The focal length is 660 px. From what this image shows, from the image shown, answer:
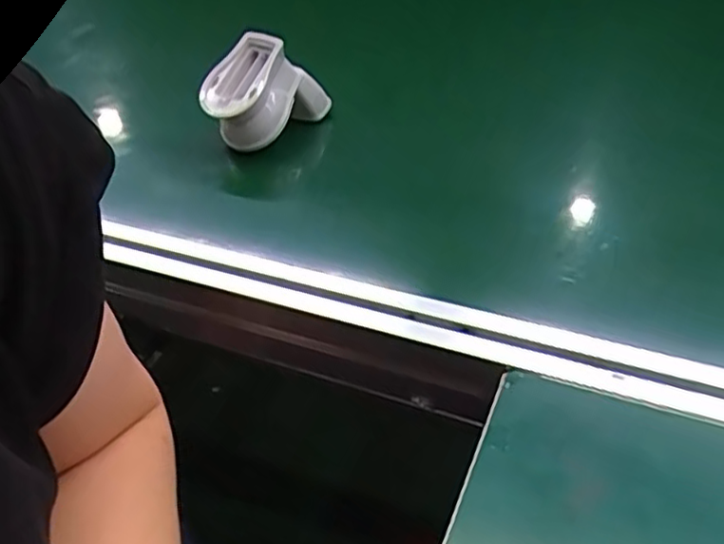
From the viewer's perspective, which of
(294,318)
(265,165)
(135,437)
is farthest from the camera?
(265,165)

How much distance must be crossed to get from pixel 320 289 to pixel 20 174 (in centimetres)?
22.6

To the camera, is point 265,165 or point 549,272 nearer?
point 265,165

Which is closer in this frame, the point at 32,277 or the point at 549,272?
the point at 32,277

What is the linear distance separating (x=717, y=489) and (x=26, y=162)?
378 mm

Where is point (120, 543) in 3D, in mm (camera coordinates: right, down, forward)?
(-114, 127, 311)

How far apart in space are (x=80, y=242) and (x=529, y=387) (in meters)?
0.251

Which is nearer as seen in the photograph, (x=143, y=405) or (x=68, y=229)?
(x=68, y=229)

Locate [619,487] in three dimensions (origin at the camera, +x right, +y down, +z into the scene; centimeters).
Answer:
(15.5, 12.9, 39.7)

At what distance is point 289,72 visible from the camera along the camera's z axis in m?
0.599

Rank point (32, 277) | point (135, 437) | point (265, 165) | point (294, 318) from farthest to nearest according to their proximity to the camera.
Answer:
point (265, 165), point (294, 318), point (135, 437), point (32, 277)

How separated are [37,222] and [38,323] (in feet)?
0.131

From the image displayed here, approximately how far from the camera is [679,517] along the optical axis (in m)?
0.385

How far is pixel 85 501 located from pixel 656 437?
11.69 inches

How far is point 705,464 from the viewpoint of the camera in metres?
0.360

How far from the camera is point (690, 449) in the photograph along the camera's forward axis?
359 millimetres

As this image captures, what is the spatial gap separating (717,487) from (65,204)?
36.1cm

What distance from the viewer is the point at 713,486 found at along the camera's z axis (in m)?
0.366

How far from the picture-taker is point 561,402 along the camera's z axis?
381 mm

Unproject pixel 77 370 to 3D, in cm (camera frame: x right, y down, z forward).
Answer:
(-12.5, 4.3, 29.1)

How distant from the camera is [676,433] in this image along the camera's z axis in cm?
35.6

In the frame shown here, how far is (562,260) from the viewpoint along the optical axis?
769mm

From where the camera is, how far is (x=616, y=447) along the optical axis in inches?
15.11
